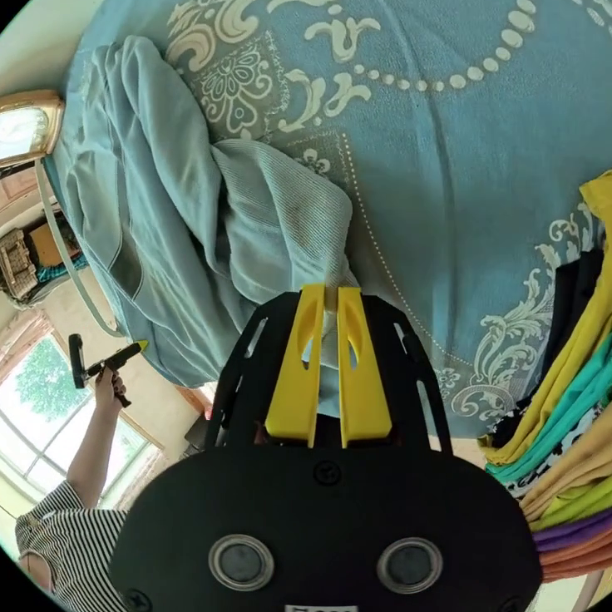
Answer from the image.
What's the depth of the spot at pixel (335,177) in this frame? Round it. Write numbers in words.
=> Sixteen centimetres
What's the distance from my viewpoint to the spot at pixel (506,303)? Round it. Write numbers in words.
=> Fourteen centimetres
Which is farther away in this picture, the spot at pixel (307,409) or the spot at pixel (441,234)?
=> The spot at pixel (441,234)
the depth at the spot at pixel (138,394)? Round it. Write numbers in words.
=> Two hundred sixty-five centimetres
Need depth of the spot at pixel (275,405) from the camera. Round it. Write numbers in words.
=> Seven centimetres
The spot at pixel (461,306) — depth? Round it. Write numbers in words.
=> Sixteen centimetres
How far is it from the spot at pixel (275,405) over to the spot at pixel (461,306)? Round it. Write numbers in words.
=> Seventeen centimetres
